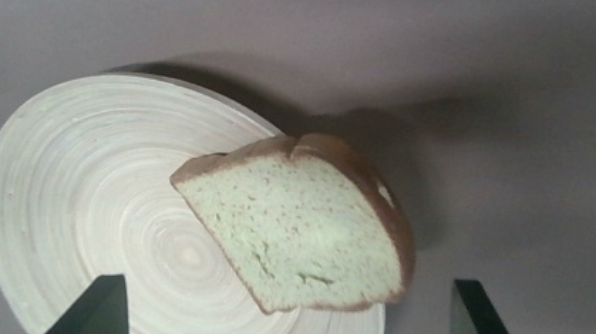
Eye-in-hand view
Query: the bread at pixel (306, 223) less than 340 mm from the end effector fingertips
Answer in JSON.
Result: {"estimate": true}
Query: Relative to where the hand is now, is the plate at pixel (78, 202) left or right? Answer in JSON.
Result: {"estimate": "left"}
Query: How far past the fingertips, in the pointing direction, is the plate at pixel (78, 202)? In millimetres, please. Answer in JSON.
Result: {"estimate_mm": 241}
